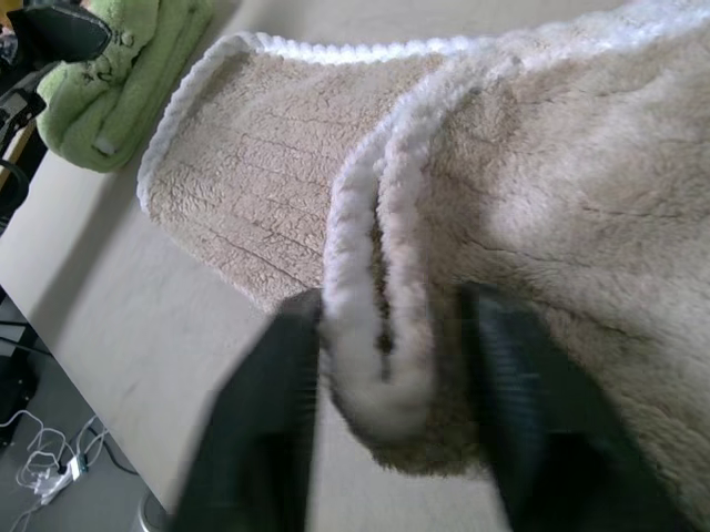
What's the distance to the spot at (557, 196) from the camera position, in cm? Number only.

9.0

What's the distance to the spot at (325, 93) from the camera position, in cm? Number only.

17.0

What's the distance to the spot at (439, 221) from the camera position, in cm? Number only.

10.0

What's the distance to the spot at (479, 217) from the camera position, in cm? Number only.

9.9

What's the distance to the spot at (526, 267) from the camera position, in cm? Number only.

9.0

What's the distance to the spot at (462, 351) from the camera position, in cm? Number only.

8.6

